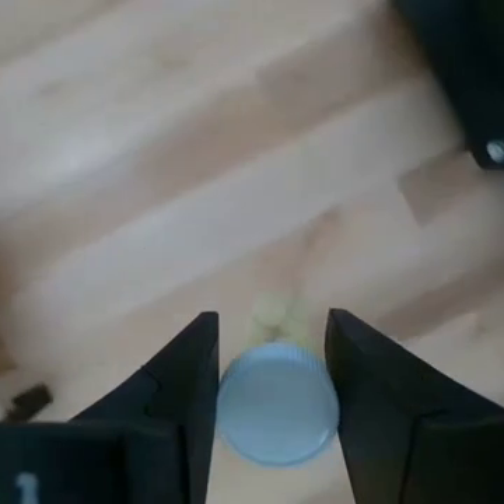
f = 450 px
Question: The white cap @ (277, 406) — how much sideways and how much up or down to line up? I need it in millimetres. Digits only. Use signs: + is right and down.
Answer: (0, 3)

